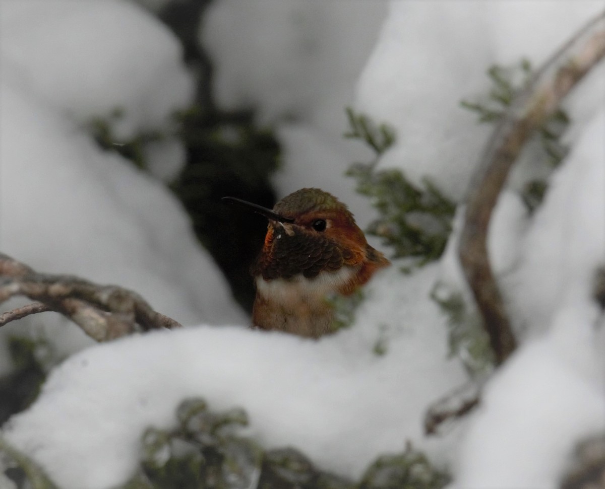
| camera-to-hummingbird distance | 25 cm |
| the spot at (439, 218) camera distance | 16 cm |
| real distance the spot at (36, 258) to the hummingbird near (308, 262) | 6 cm |
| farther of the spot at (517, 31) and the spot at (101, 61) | the spot at (101, 61) |
